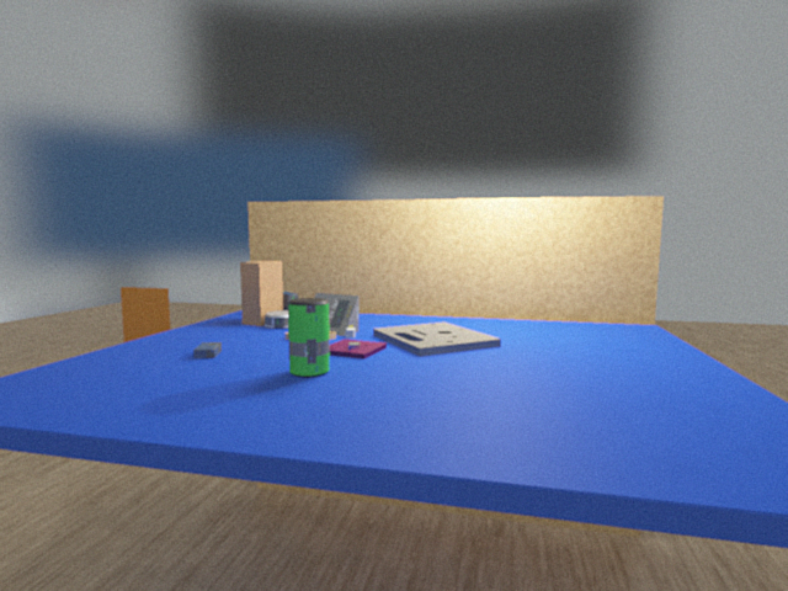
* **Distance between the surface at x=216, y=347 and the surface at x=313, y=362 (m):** 0.247
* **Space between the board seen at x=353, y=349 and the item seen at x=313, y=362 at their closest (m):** 0.081
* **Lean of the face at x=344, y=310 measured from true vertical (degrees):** 37
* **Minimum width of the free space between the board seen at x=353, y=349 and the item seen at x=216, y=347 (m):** 0.191
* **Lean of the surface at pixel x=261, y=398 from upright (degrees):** 90
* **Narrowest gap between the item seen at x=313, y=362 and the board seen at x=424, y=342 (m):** 0.185
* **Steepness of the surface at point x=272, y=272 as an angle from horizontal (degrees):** 90
